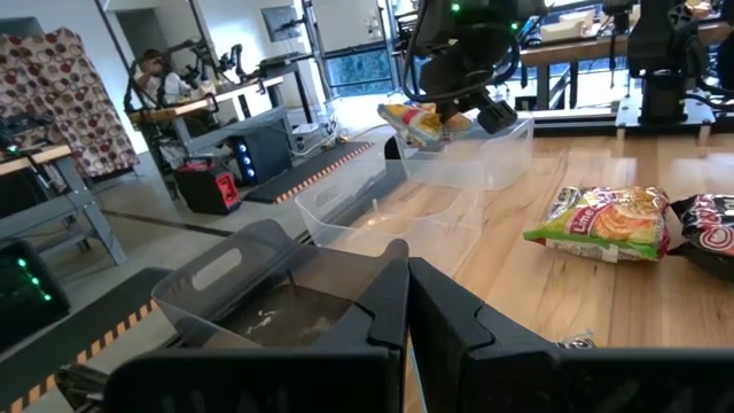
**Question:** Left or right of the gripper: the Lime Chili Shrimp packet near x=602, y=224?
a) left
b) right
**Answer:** b

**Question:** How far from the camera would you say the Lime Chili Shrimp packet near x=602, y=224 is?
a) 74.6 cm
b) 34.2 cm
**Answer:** b

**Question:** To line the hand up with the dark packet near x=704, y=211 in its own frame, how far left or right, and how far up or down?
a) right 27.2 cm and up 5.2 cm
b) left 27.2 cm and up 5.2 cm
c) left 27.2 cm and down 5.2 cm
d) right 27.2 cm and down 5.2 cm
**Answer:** d

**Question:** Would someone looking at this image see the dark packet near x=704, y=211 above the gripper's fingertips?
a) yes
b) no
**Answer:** a

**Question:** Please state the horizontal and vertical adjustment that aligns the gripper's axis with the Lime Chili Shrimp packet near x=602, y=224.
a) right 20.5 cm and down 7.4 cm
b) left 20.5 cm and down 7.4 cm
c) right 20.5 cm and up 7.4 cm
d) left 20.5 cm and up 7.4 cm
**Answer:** a

